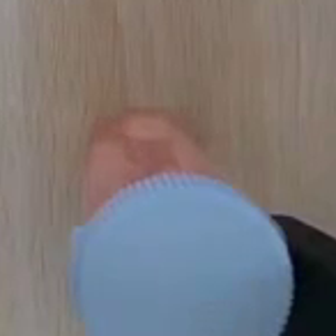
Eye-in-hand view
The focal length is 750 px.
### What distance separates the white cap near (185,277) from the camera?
Its depth is about 9 cm.

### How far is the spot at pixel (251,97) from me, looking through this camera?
Roughly 15 cm from the viewpoint.

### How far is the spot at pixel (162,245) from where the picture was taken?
I'd estimate 9 cm.

